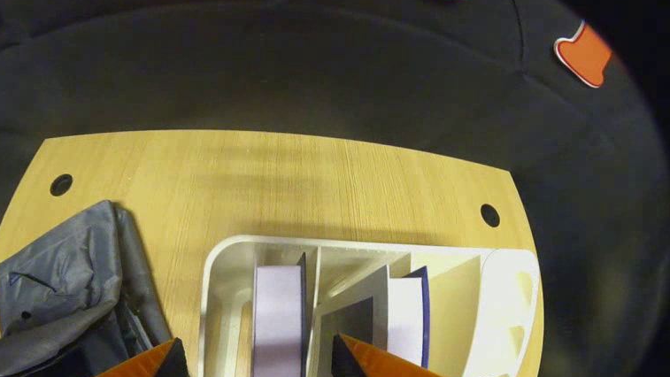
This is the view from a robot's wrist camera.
How far into the scene is the spot at pixel 183,46, counting from the camera (centimetres)? Round it. Number only.
Answer:
31
is the wooden table at 254,180 closer than 22 centimeters to the camera
Write 1 for yes and 0 for no.
Answer:
0
Distance of the spot at pixel 42,80 from the lens (centimetres)? Round it. Number only.
Answer:
24
What is the depth value of the spot at pixel 392,65 (centimetres)? Round it. Number only.
Answer:
38
How far away from the viewer does the spot at pixel 306,224 sit (centimetres)? Round it. Number only.
Answer:
41
